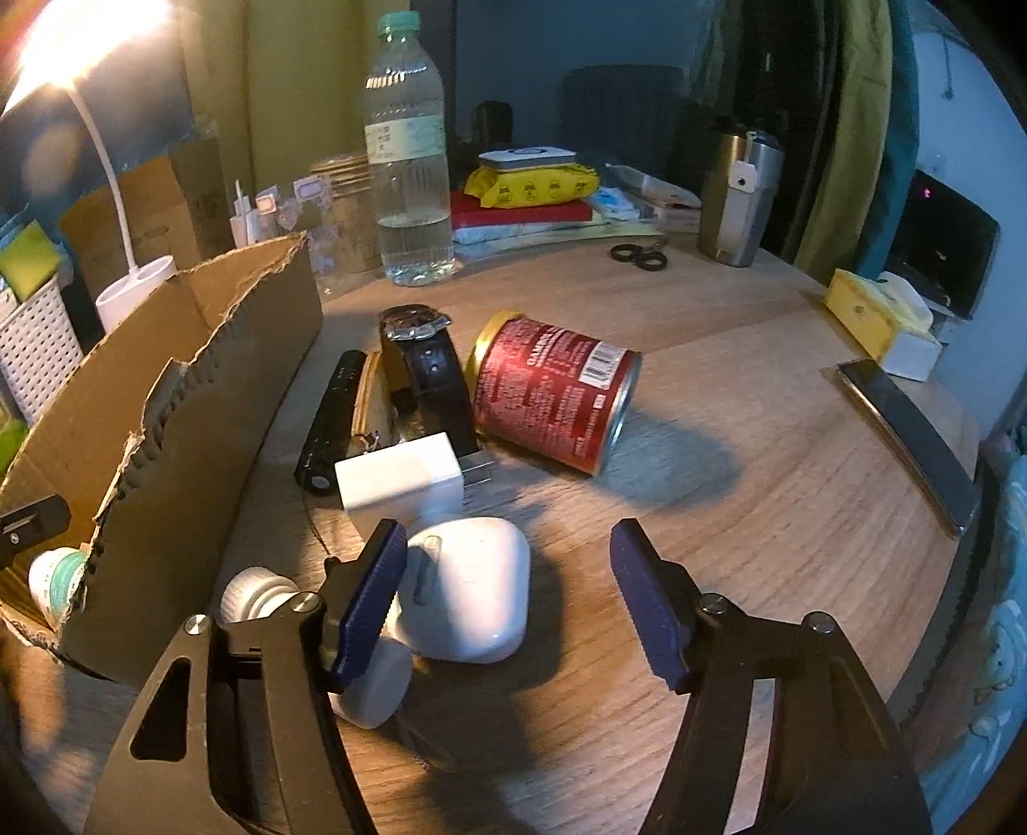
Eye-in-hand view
Taking the red can @ (552, 392) as the fixed target, in which direction, right or left, must the steel tumbler @ (735, 200) travel within the frame?
[A] left
[B] right
A
Is the red can @ (552, 392) less than 3 centimetres in width?
[A] No
[B] Yes
A
From the camera's view, does the white charger plug @ (402, 479) sit to the right or to the left of the steel tumbler @ (735, 200)?
[A] right
[B] left
B
Imagine the robot picked up the steel tumbler @ (735, 200) and placed it at the red can @ (552, 392). Would it have moved the object closer to the camera or farther from the camera?
[A] closer
[B] farther
A
Is the white earbud case @ (469, 591) to the left or right of the steel tumbler @ (735, 200) in the image?
[A] left
[B] right
A
Depth from the camera, the white charger plug @ (402, 479) as reference: is the steel tumbler @ (735, 200) farther or closer?
[A] closer
[B] farther
B
